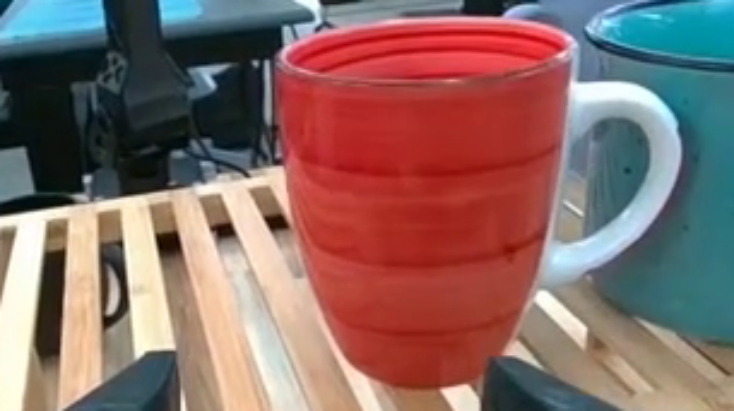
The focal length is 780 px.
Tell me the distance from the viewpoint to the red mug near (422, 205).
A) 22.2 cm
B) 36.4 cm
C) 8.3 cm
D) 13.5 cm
A

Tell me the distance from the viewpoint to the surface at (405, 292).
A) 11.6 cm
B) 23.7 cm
B

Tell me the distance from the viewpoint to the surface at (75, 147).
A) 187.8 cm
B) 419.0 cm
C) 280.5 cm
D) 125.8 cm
D

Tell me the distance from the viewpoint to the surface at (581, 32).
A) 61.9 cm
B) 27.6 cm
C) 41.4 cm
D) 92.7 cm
C

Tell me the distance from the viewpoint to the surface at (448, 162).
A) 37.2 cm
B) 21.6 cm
B

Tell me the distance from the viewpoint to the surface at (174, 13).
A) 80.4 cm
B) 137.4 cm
B

